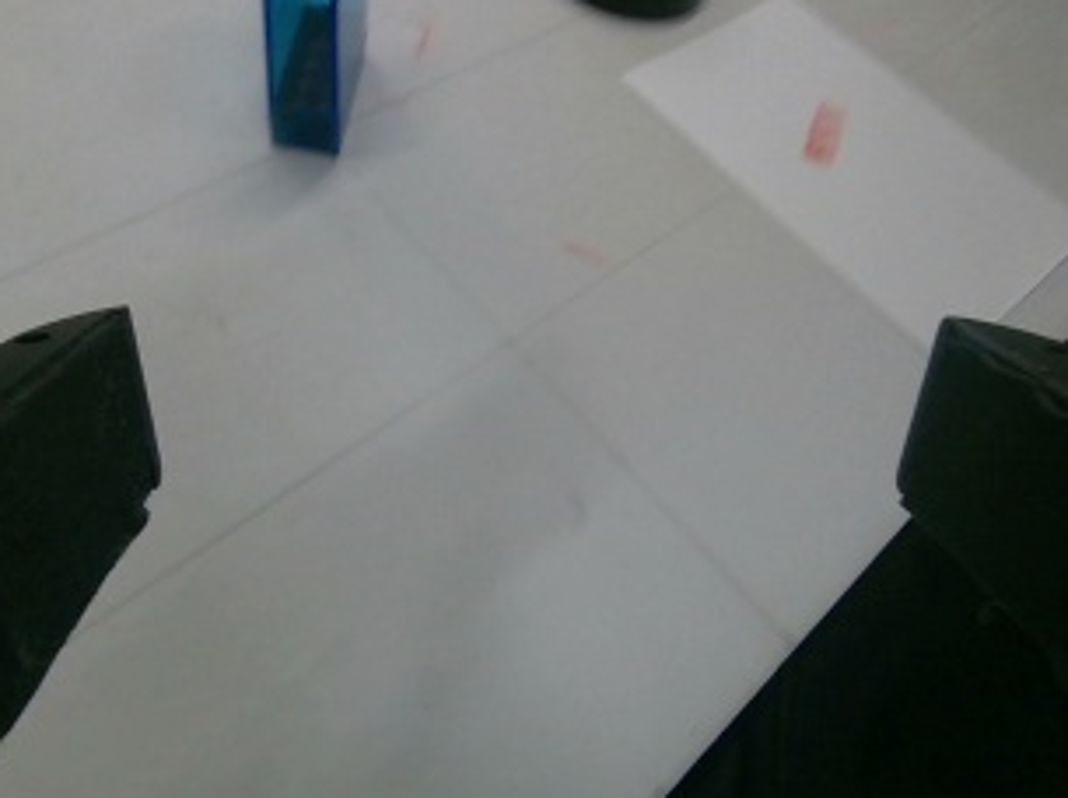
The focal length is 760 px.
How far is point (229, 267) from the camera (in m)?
0.208
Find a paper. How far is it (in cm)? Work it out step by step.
Pixel: (915, 211)
Opposite edges: (701, 39), (1021, 295)
Size in the image = sqrt((1021 - 701)^2 + (295 - 39)^2) = 410 px
Real size ≈ 14.7 cm
Depth = focal length * real size / size in the image = 760 * 14.7 / 410 = 27.2 cm
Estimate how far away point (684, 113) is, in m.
0.269
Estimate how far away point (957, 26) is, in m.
0.324
